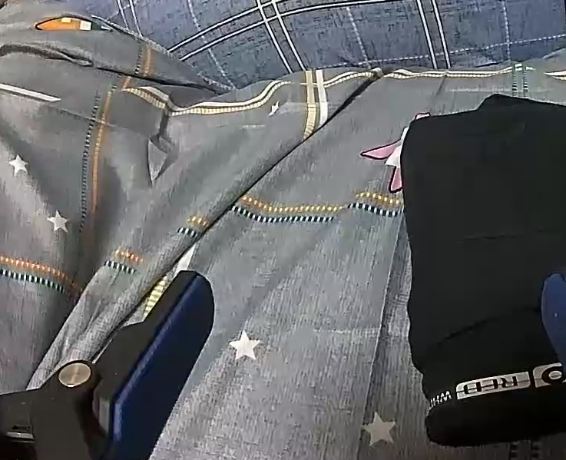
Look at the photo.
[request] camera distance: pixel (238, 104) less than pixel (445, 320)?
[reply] No.
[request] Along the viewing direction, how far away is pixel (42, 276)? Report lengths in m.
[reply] Around 0.309 m.
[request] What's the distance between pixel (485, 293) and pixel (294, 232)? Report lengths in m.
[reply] Around 0.150 m.
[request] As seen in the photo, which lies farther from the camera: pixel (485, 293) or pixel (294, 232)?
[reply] Pixel (294, 232).
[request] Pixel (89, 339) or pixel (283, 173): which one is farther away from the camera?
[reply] Pixel (283, 173).
